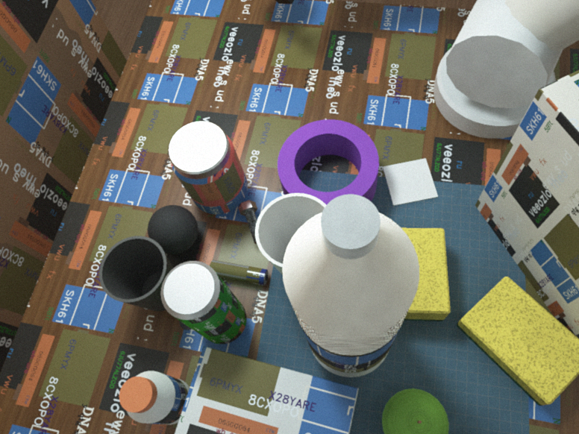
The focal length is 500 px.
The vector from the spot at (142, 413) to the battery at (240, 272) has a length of 0.18 metres.
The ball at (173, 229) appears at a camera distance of 0.55 metres.
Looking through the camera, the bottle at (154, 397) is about 0.44 metres away.
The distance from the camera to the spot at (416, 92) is 0.65 metres.
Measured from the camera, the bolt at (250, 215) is 0.59 metres away.
